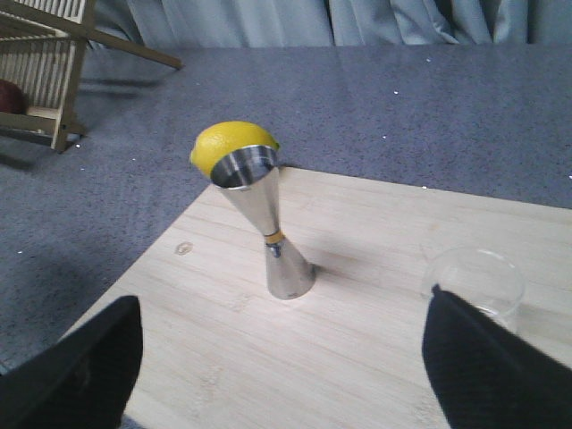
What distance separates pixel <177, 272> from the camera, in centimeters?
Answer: 39.7 cm.
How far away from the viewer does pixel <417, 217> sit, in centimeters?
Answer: 36.8 cm.
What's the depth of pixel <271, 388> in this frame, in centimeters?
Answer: 28.8 cm.
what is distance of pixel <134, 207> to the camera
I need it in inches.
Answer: 20.9 in.
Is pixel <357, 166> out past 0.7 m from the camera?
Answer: Nope.
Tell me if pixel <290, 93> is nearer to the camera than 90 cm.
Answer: Yep.
